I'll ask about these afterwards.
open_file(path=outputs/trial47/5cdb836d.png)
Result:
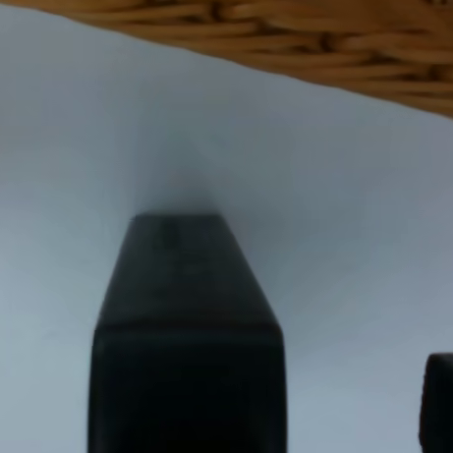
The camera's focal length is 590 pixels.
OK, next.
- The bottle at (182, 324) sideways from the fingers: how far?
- 2 mm left.
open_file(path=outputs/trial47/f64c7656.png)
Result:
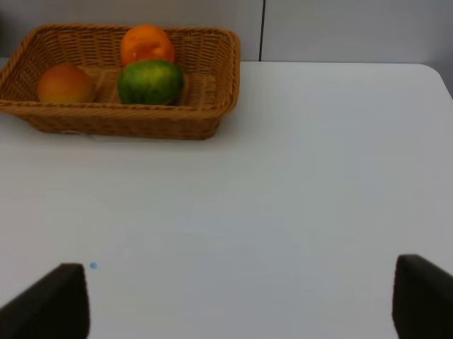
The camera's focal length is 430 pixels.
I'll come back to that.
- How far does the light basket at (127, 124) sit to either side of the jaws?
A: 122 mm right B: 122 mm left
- B
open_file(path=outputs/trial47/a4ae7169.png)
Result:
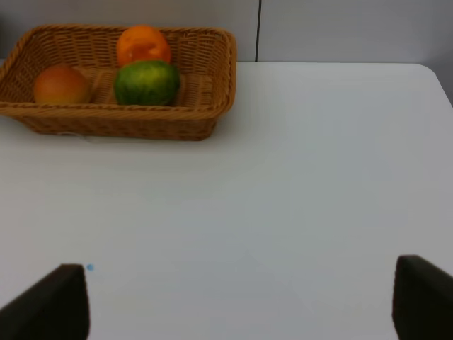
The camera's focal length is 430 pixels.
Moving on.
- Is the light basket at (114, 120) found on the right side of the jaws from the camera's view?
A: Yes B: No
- B
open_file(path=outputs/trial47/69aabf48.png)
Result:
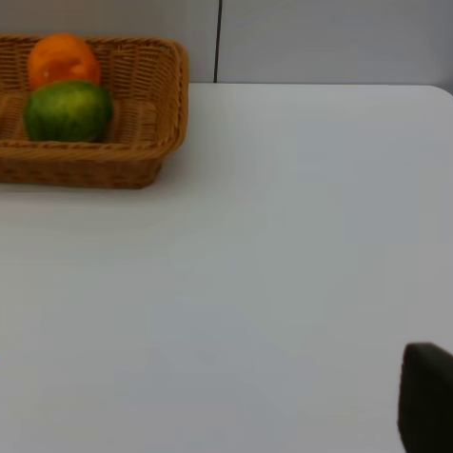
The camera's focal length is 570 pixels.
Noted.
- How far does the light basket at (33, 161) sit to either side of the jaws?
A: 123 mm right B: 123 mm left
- B
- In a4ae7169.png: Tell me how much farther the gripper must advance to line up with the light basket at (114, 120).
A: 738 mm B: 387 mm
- B
